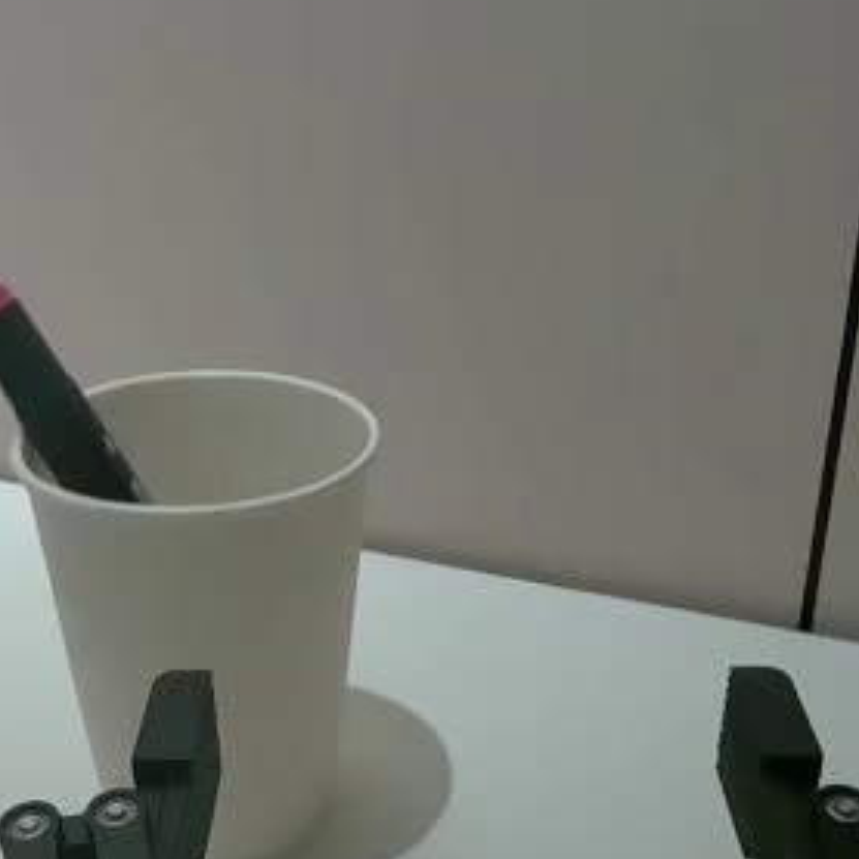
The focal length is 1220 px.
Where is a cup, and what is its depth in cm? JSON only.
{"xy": [224, 578], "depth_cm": 27.0}
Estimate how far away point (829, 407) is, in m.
0.41
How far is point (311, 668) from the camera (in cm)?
30.0
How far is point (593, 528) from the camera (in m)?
0.46
